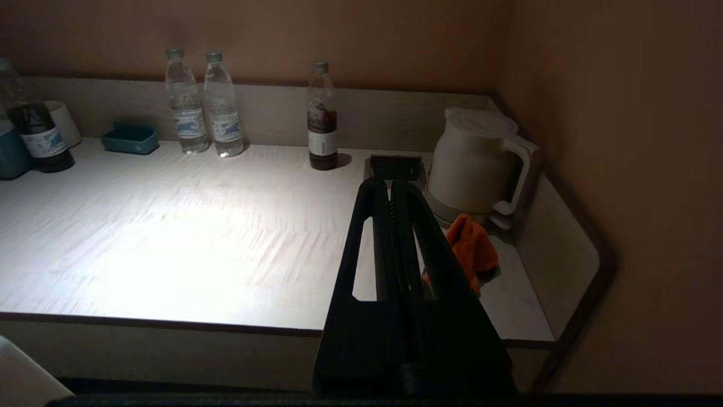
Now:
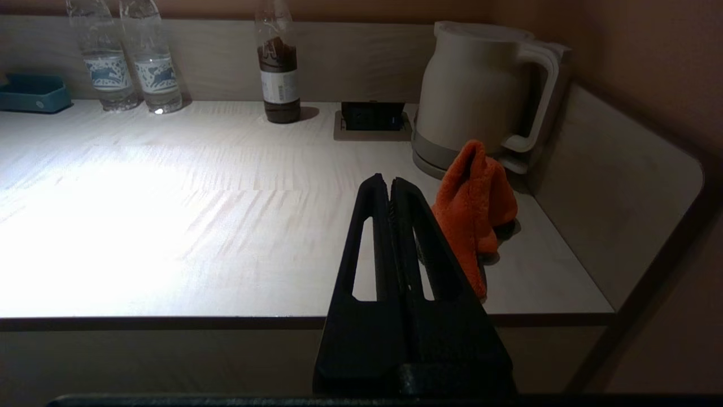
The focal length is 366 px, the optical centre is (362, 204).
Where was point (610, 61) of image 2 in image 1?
[565, 161]
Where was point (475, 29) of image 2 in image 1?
[474, 121]
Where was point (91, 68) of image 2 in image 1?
[178, 122]
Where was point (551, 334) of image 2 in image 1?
[511, 354]
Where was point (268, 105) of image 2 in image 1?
[312, 156]
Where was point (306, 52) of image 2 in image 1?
[345, 112]
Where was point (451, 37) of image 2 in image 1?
[455, 130]
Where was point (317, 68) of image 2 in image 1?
[352, 123]
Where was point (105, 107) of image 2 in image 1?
[183, 149]
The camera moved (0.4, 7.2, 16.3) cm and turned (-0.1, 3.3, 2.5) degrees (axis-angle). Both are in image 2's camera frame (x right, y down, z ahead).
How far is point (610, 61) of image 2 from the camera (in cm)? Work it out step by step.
Same point in image 1: (565, 161)
Lens distortion: small
With the camera's turn undone = (565, 161) rotated by (0.1, -3.3, -2.5) degrees = (536, 154)
Parallax in y = 154 - 61 = 93 px
Pixels from centre = 154 - 204 = -50 px
Depth = (focal length · move down - pixels from centre · move ahead) / parallax = (366 · 7.2 - (-50) · 16.3) / 93 = (2635.2 - (-815)) / 93 = 3450.2 / 93 = 37.1 cm
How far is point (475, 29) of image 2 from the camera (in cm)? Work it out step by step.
Same point in image 1: (474, 121)
Lens distortion: small
With the camera's turn undone = (474, 121) rotated by (0.1, -3.3, -2.5) degrees = (448, 117)
Parallax in y = 117 - 29 = 88 px
Pixels from centre = 117 - 204 = -87 px
Depth = (focal length · move down - pixels from centre · move ahead) / parallax = (366 · 7.2 - (-87) · 16.3) / 88 = (2635.2 - (-1418.1)) / 88 = 4053.3 / 88 = 46.1 cm
